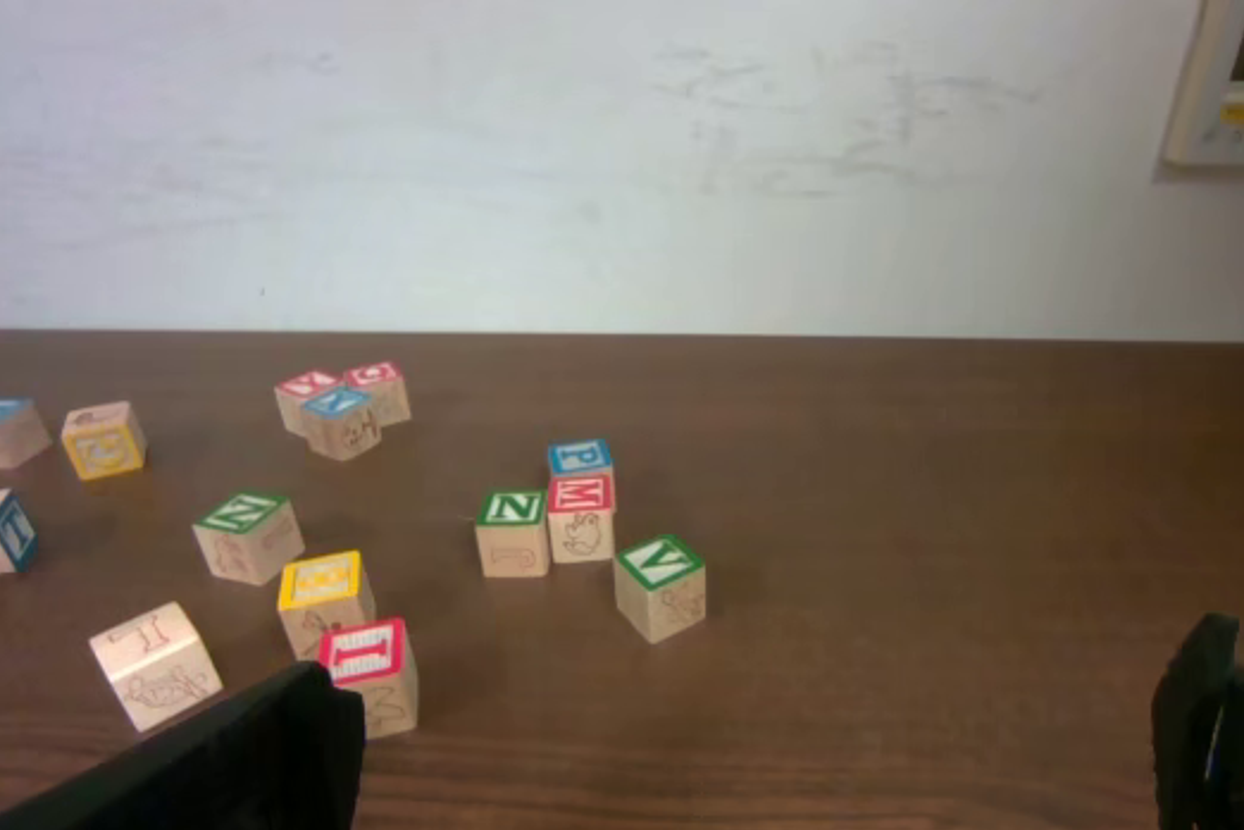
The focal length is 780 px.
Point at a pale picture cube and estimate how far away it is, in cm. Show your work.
Position in the image: (244, 533)
Opposite edges: (231, 500), (271, 579)
Size in the image = √((271 − 231)² + (579 − 500)²) = 89 px
Real size ≈ 4.2 cm
Distance from the camera = focal length × real size ÷ size in the image = 780 × 4.2 ÷ 89 = 36.8 cm
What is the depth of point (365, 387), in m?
0.479
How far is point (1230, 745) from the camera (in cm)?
8.0
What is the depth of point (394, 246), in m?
0.591
